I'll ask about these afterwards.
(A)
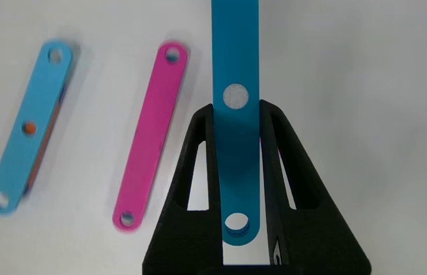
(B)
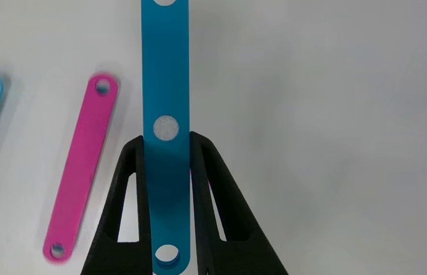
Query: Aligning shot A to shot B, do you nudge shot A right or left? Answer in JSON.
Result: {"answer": "left"}
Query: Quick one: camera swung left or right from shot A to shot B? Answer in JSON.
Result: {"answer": "right"}
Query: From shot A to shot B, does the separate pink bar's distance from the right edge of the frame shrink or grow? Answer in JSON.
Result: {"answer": "grow"}
